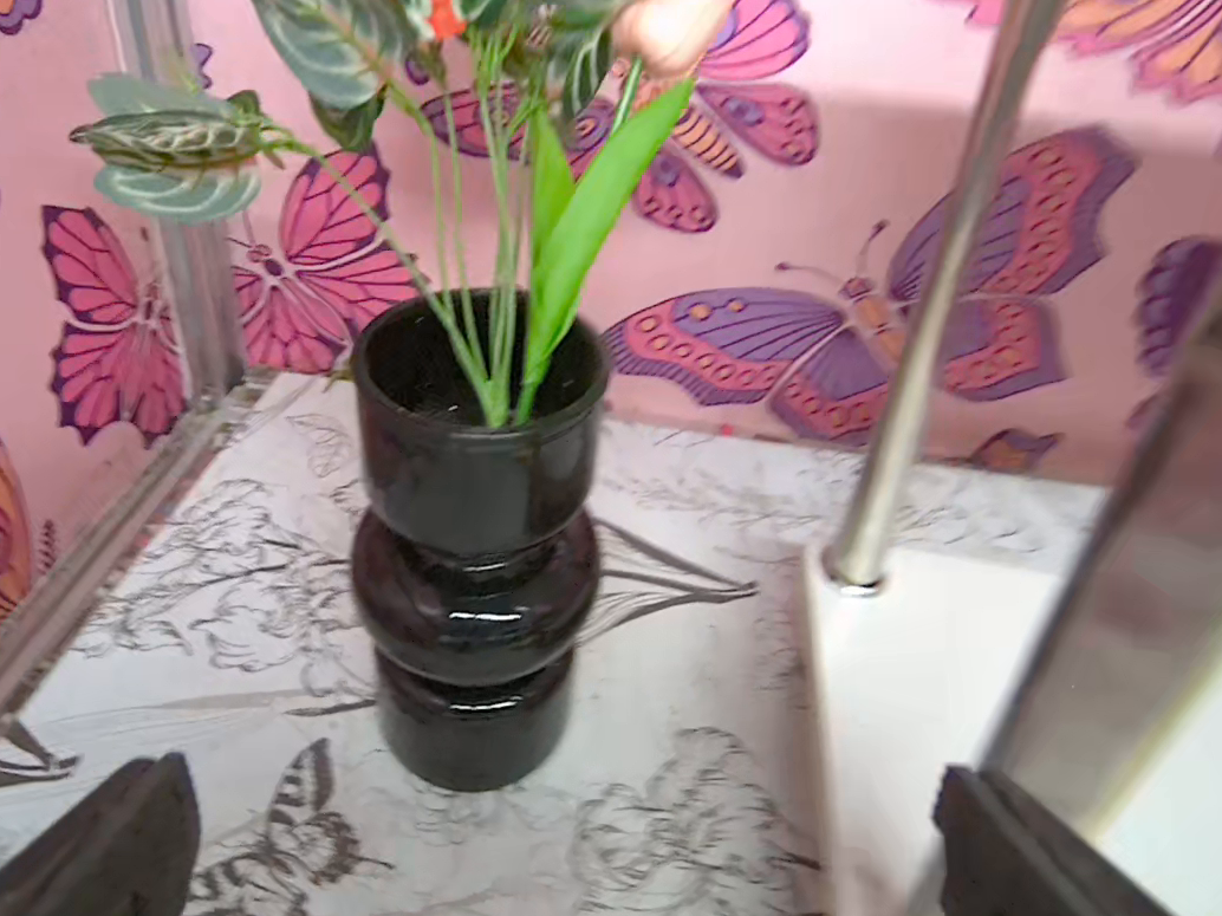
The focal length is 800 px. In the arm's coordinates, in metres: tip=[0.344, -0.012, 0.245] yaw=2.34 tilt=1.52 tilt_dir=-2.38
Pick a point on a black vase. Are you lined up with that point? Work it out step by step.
Black vase: at (474, 547)
Spot straight below the gripper: below the image
Offset right in the image ~ -0.026 m
Offset up in the image ~ 0.149 m
Image right, in the arm's axes = (cos(yaw), sin(yaw)) = (cos(2.34), sin(2.34)) = (-0.696, 0.718)
Image up, in the arm's axes = (-sin(yaw), cos(yaw)) = (-0.718, -0.696)
Move = offset right * image right + offset up * image up = -0.026 * (-0.696, 0.718) + 0.149 * (-0.718, -0.696) = (-0.089, -0.122) m
Goal = tip + move = (0.344, -0.012) + (-0.089, -0.122) = (0.255, -0.134) m
Distance to move = sqrt((-0.089)**2 + (-0.122)**2) = 0.151 m
Lined up (within 0.02 m)? 0.151 >= 0.02, so no
